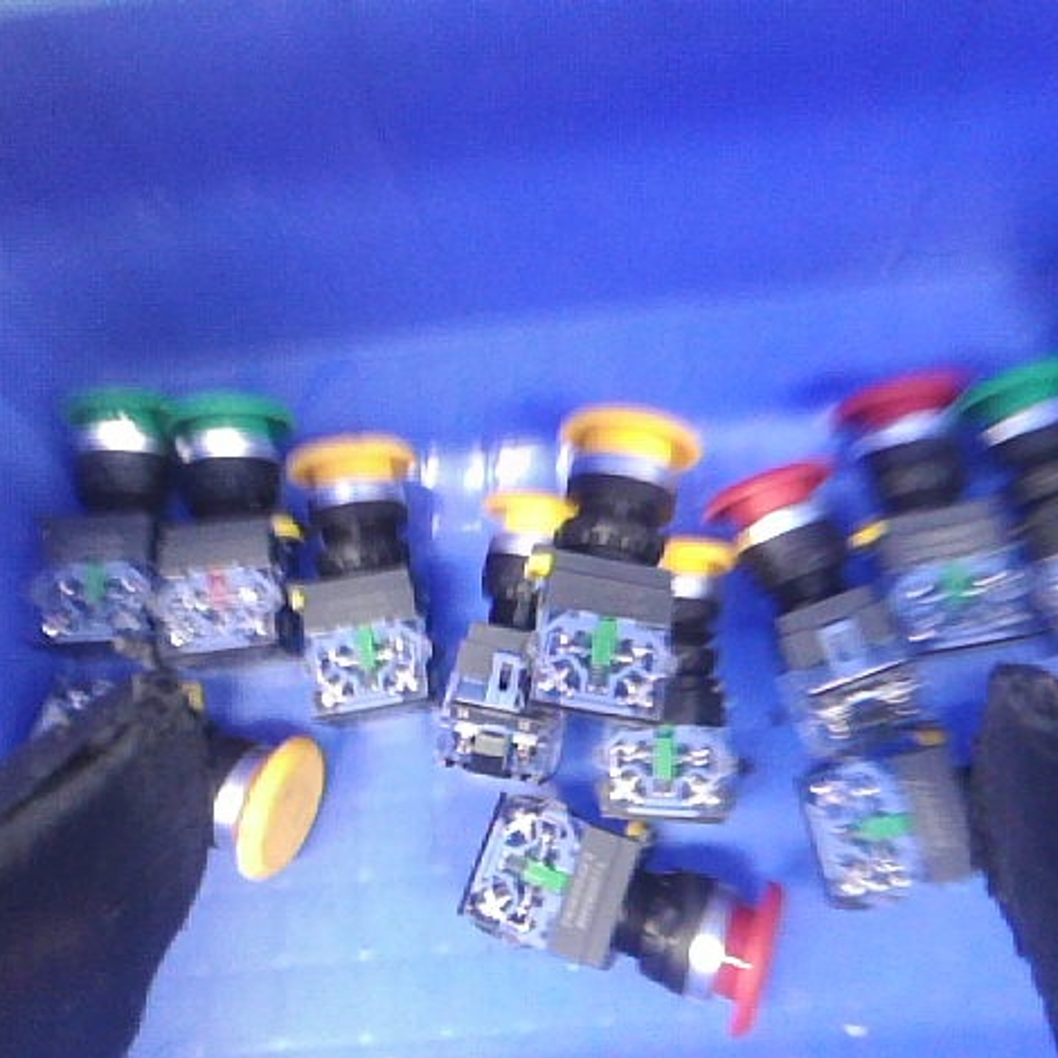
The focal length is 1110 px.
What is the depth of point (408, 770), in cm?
31.9
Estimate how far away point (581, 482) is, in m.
0.284
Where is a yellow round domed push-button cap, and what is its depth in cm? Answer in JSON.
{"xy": [287, 788], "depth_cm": 29.5}
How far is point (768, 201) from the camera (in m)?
0.307
